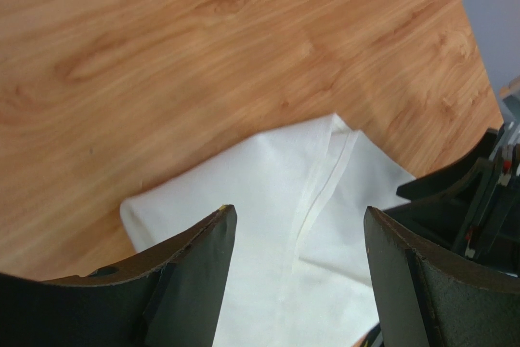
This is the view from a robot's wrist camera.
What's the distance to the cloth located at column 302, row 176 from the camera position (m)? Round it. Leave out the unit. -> 0.31
